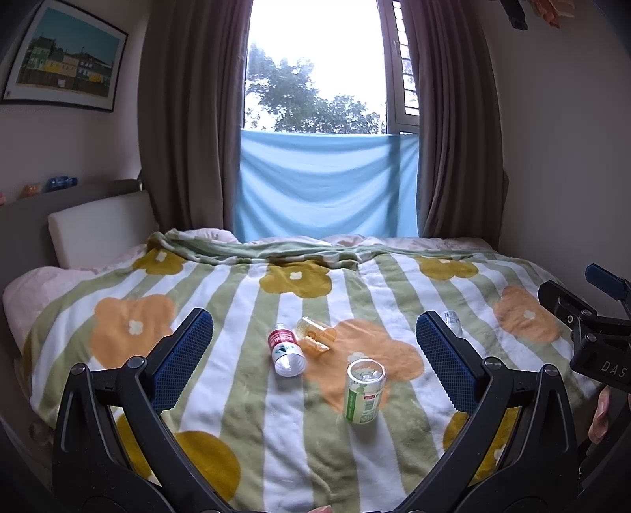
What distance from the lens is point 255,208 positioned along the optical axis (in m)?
1.337

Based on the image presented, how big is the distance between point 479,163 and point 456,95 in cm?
41.2

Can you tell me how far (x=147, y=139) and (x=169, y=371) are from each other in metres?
1.384

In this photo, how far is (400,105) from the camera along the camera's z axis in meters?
1.213

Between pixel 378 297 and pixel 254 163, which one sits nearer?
pixel 378 297

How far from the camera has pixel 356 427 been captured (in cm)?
30.5

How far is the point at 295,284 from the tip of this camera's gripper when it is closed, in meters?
0.650

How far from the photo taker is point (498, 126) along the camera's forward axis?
1009mm

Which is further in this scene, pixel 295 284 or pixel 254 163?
pixel 254 163

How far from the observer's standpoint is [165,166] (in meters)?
1.050

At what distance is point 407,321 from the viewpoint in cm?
58.3

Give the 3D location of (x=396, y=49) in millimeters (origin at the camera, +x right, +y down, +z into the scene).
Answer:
(499, -1189, 1087)

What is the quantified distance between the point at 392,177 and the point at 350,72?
2.273 ft

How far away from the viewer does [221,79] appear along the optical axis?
947 mm

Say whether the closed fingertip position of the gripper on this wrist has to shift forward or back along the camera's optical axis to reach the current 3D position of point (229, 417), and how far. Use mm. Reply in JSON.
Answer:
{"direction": "forward", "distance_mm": 175}

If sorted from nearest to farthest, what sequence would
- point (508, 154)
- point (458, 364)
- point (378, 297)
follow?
point (458, 364) < point (378, 297) < point (508, 154)

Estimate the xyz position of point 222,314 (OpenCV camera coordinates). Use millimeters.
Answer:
(-250, 195, 601)

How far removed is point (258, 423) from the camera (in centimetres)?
30.4

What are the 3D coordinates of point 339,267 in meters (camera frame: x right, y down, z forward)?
(0.085, 0.091, 0.869)

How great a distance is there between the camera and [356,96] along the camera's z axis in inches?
48.35

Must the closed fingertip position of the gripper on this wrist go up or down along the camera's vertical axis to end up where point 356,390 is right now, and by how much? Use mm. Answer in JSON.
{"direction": "down", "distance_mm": 180}

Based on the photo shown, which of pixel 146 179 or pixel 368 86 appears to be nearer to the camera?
pixel 146 179

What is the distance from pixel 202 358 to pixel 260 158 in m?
1.081

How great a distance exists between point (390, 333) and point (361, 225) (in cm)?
91.3

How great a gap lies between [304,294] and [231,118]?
90.8cm

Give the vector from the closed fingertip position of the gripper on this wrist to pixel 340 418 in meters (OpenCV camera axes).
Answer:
(0.041, 0.260, 0.197)

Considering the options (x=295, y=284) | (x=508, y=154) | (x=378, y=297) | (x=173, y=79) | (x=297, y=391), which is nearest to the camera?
(x=297, y=391)
